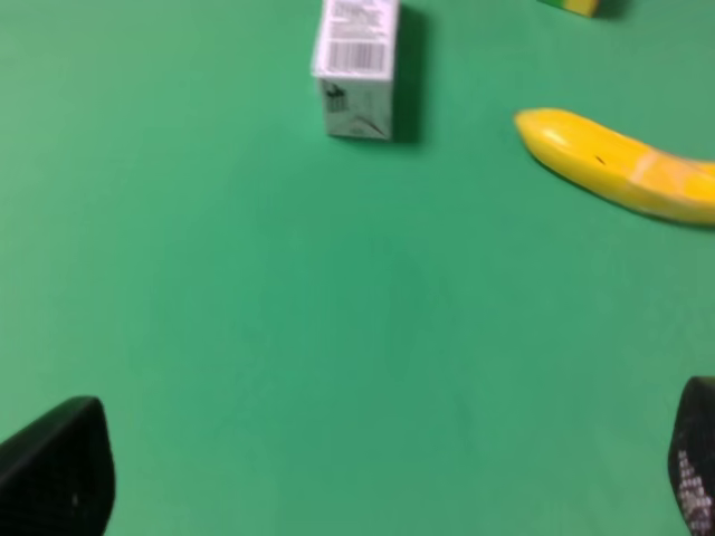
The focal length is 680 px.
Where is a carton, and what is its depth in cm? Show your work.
Location: (358, 66)
Edges: (316, 66), (395, 71)
Apparent size = √((395 − 316)² + (71 − 66)²) = 79 px
Real size ≈ 4.3 cm
Depth = focal length × real size / apparent size = 680 × 4.3 / 79 = 37.0 cm
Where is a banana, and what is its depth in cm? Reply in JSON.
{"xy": [620, 168], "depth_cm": 38.6}
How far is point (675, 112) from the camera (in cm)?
43.2
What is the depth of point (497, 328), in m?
0.381
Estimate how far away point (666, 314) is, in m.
0.386
